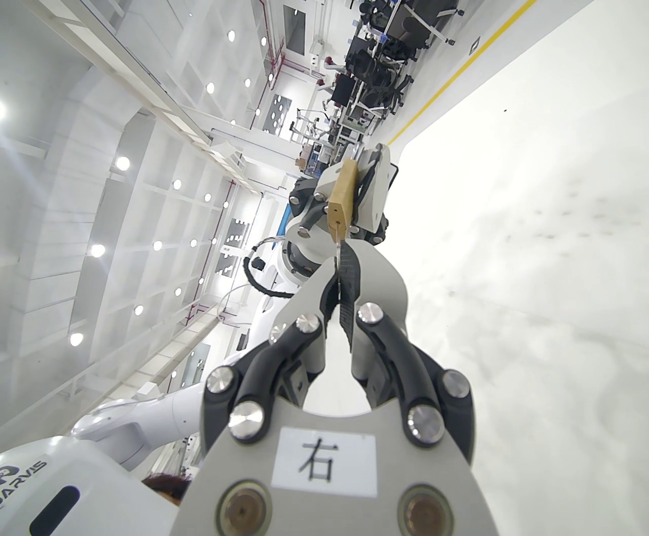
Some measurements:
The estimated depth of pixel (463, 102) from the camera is 44.9 cm.
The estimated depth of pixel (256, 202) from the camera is 664.5 cm.
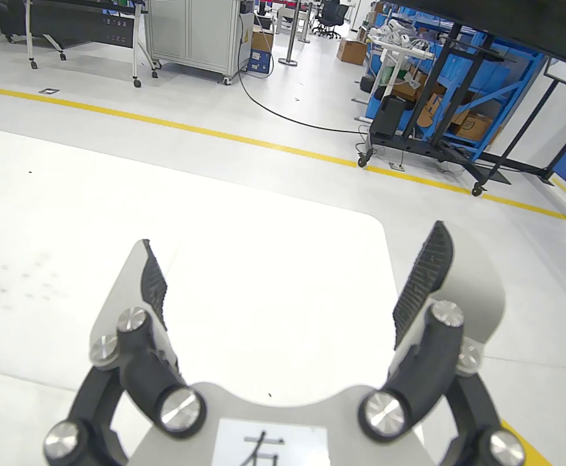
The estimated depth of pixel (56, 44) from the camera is 252.9 cm.
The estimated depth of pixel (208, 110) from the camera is 241.2 cm.
